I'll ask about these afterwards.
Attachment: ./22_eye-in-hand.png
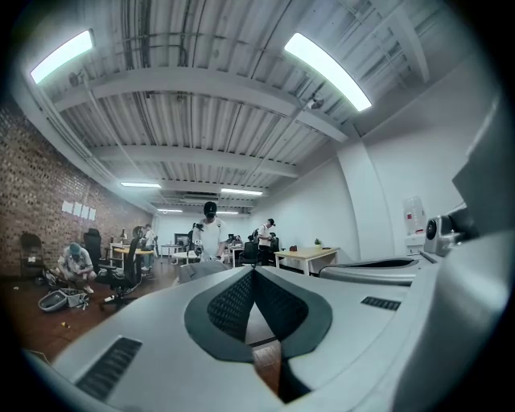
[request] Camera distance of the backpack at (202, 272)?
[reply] 0.59 metres.
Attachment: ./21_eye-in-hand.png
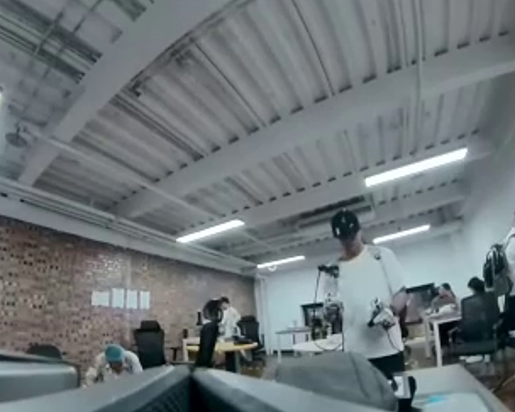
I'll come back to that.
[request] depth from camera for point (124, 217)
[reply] 3.53 metres.
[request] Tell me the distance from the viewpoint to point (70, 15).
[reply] 1.25 metres.
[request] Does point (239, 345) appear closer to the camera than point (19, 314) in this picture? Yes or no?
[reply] No.
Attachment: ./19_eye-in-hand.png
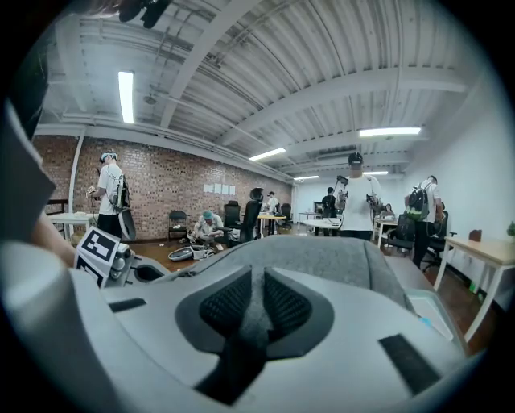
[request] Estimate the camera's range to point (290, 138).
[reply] 3.19 metres.
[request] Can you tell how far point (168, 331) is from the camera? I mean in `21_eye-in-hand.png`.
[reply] 4.14 metres.
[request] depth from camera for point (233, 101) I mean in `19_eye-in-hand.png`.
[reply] 1.94 metres.
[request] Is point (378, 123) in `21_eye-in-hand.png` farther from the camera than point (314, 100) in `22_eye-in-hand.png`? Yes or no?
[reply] Yes.
